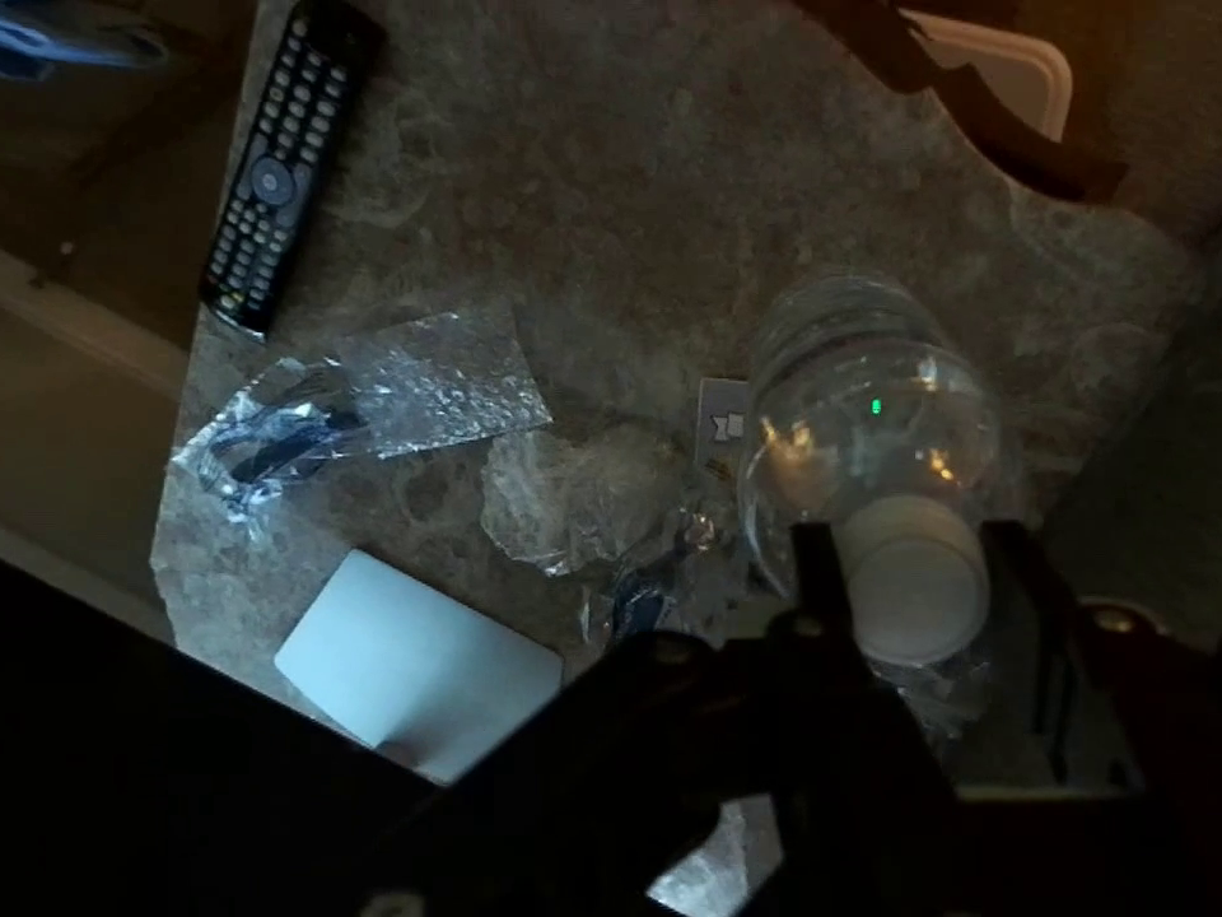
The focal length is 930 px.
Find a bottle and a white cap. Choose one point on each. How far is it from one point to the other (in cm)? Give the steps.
Bottle: at (871, 422), depth ~ 20.4 cm
White cap: at (905, 543), depth ~ 16.3 cm
Offset in the image plane ~ 2.3 cm
Depth offset = 20.4 - 16.3 = 4.1 cm
Straight-line distance = sqrt(offset in the image plane**2 + depth offset**2) = sqrt(2.3**2 + 4.1**2) = 4.7 cm
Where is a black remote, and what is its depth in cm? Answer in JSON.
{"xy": [334, 40], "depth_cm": 50.5}
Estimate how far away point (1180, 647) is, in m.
0.127
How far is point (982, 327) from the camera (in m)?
0.516
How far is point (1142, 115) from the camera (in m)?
0.975
